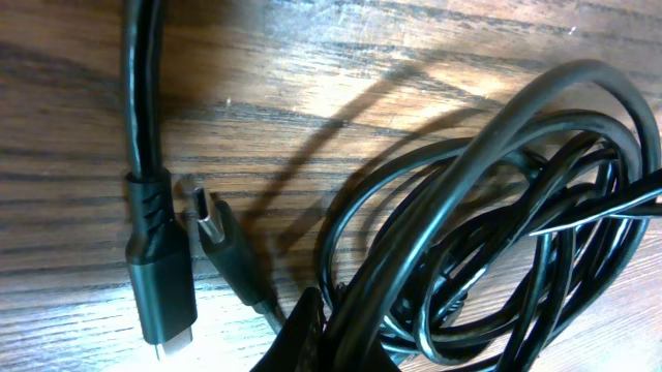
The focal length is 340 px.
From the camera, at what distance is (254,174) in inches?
2.75

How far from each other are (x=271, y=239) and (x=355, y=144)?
3.0 cm

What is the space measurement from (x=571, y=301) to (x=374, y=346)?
9.3 cm

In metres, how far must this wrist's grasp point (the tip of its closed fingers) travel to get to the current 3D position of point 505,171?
0.06

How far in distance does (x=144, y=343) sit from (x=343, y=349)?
54mm

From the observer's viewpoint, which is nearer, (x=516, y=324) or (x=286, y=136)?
(x=286, y=136)

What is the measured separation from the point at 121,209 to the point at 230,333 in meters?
0.05

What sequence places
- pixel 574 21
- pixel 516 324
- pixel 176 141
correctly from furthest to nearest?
pixel 516 324
pixel 574 21
pixel 176 141

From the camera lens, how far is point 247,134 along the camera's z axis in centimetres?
6.5

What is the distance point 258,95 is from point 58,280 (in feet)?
0.18

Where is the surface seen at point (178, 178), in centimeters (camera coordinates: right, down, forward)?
(-2.9, -0.2, 6.4)

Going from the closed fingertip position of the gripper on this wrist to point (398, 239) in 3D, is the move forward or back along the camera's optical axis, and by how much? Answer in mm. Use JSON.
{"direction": "back", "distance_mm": 31}

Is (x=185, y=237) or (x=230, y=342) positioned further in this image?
(x=230, y=342)

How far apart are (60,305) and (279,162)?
0.05m

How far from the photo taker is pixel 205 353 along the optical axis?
9.4cm

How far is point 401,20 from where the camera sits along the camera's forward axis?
0.06 meters

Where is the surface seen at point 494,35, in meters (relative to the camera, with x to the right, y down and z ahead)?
(0.036, -0.034, 0.074)

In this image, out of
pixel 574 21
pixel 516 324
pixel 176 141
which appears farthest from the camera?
pixel 516 324

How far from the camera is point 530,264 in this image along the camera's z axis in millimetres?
134

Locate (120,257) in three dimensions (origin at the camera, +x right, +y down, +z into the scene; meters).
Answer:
(-0.043, 0.014, 0.068)

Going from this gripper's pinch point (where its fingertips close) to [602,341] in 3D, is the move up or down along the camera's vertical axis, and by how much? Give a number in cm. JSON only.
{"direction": "down", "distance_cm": 9.7}

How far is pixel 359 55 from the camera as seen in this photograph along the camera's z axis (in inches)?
2.54

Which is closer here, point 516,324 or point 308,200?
point 308,200

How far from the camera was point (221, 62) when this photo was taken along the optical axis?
56 millimetres

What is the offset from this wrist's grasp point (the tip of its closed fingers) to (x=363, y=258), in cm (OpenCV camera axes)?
(1.0, -1.3, 0.1)

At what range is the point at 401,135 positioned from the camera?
79 millimetres

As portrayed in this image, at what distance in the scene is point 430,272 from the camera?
90mm
